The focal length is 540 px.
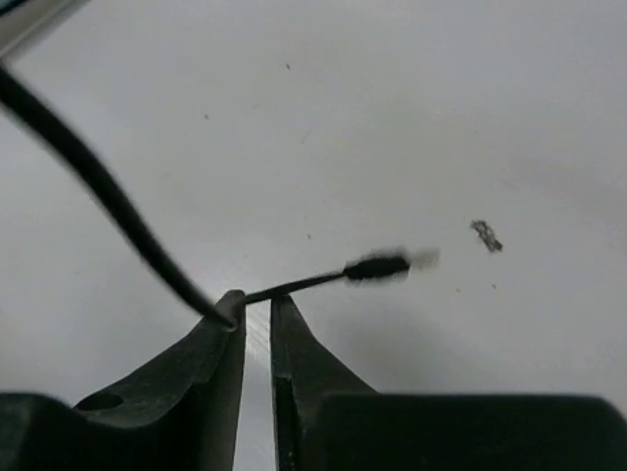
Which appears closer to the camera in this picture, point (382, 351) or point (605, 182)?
point (382, 351)

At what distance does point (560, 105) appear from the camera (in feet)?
1.448

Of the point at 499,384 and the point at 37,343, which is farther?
the point at 37,343

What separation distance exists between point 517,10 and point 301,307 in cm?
33.9

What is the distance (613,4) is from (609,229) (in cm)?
22.7

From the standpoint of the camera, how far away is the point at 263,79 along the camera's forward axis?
20.27 inches

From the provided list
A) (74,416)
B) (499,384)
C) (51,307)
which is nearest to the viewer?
(74,416)

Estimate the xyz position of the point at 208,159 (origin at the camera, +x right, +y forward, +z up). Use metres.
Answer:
(-0.095, 0.479, 0.069)

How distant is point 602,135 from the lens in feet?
1.380

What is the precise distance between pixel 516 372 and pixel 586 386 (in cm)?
4.0

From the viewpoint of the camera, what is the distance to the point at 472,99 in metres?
0.459

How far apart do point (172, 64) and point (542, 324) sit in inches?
16.64

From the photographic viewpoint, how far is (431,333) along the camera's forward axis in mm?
370

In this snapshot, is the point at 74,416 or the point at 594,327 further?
the point at 594,327

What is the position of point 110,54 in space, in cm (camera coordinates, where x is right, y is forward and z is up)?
(-22.3, 57.7, 19.9)

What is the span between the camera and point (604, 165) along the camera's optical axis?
40.9 cm

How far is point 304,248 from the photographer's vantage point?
41.9cm

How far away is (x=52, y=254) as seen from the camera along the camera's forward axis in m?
0.460

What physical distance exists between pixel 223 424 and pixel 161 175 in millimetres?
403

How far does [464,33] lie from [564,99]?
113 millimetres

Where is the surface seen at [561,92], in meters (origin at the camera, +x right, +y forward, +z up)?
(0.200, 0.447, 0.115)

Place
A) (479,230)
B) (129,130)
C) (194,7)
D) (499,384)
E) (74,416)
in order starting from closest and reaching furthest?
(74,416), (499,384), (479,230), (129,130), (194,7)

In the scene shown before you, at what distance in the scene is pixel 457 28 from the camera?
0.502 metres
